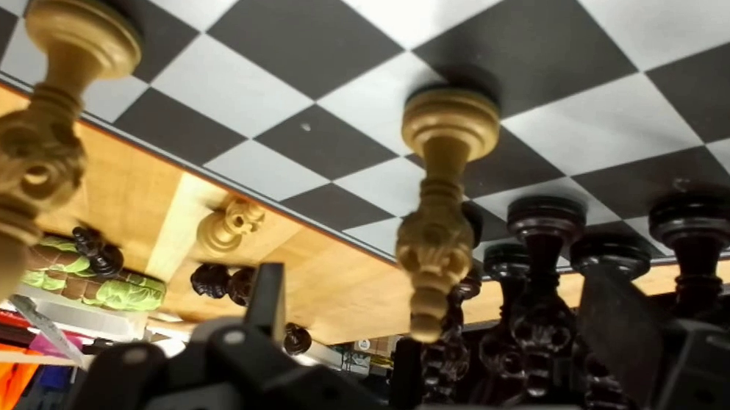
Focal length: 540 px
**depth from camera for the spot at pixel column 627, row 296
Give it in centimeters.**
13.9 centimetres

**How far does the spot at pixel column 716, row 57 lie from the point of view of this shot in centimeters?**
12.8 centimetres

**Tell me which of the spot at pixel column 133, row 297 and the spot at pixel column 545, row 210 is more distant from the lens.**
the spot at pixel column 133, row 297

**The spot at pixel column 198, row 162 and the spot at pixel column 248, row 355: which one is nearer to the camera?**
the spot at pixel column 248, row 355

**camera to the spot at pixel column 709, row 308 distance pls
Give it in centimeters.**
17.1 centimetres

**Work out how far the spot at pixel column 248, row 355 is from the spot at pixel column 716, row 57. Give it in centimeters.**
12.2 centimetres

